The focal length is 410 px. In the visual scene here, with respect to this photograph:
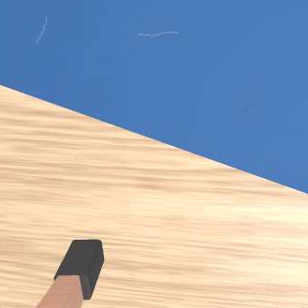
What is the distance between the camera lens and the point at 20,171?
22.1 cm

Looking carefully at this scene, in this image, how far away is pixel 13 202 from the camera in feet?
0.76

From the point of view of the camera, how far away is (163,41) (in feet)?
0.58

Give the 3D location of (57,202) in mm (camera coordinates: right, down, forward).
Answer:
(-50, 26, 224)

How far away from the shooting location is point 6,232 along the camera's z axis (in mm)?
241

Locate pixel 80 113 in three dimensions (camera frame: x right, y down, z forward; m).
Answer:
(-0.034, -0.018, 0.199)

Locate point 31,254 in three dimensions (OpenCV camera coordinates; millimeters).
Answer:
(-70, 58, 244)

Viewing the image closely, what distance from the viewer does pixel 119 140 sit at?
0.20 metres

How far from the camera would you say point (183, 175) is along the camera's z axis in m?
0.20

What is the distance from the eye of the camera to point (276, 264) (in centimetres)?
21.2

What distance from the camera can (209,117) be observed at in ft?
0.61

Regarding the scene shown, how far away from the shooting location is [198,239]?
0.707 ft
